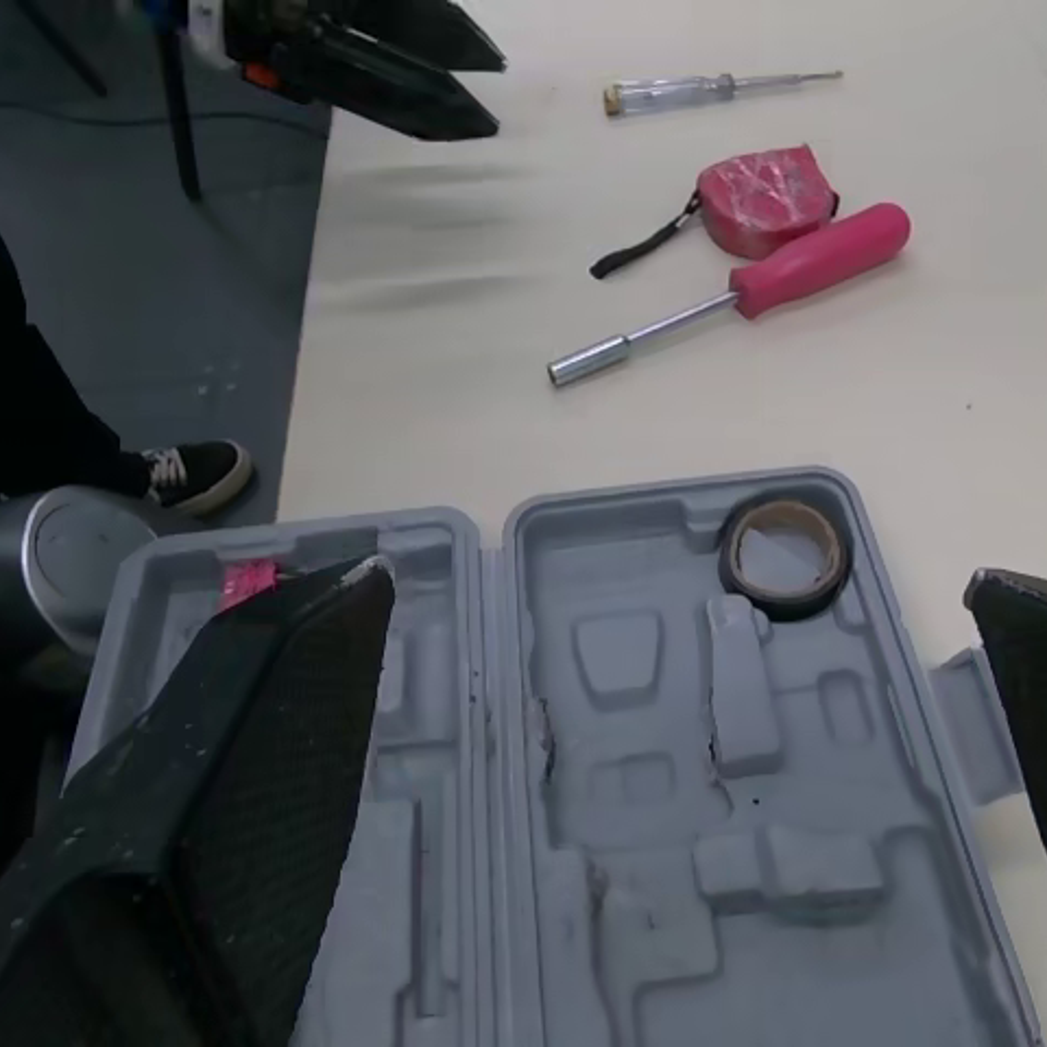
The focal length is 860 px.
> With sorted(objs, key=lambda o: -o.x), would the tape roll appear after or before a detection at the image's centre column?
before
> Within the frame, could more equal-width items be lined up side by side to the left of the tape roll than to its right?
yes
